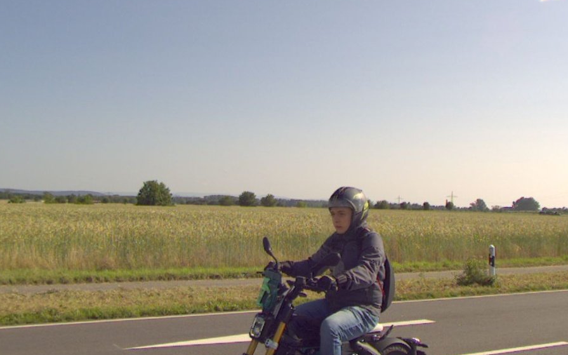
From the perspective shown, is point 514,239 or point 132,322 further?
point 514,239

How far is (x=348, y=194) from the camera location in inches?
185

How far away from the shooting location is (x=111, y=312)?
9264 millimetres

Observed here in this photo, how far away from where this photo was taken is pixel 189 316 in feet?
29.9

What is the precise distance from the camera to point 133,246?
18545mm

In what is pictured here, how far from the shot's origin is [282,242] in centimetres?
2139

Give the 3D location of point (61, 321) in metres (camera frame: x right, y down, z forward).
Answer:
(-3.09, 1.91, 8.41)

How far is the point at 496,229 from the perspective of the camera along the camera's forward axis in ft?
87.4

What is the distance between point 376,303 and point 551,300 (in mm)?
8658

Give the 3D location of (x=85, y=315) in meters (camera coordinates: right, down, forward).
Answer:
(-2.91, 1.94, 8.90)

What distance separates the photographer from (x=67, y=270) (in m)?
15.1

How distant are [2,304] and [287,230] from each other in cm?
1318

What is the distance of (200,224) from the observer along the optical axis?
20349mm

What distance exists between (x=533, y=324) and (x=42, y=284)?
993 centimetres

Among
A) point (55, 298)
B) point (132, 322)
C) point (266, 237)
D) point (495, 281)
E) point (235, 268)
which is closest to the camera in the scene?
point (132, 322)

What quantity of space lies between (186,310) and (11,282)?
20.3ft

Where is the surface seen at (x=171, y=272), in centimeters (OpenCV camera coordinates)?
(-300, 244, 1635)

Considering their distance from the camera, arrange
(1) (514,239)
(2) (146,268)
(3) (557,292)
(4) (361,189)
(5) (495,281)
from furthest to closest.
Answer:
(1) (514,239)
(2) (146,268)
(5) (495,281)
(3) (557,292)
(4) (361,189)

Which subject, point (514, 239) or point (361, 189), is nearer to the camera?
point (361, 189)

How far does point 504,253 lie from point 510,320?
53.0ft

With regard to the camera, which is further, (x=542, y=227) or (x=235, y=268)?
(x=542, y=227)

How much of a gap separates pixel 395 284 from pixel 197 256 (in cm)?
1460

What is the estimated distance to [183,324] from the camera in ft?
28.2
